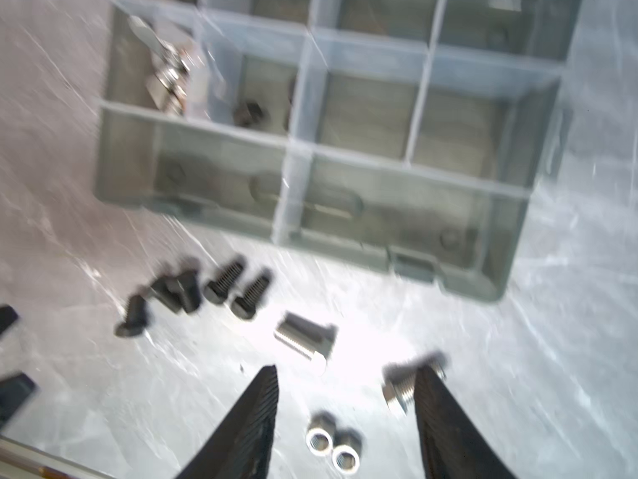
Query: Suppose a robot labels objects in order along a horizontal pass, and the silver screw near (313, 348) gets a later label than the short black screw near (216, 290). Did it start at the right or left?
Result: left
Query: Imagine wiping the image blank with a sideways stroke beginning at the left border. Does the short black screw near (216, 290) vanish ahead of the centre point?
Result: yes
